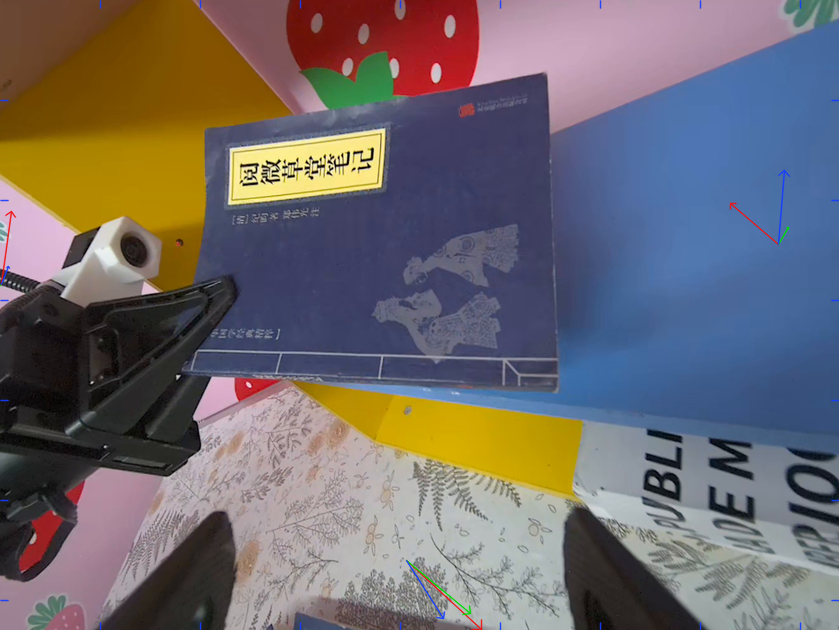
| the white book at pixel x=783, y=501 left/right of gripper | right |
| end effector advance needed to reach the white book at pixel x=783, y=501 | 4.8 centimeters |
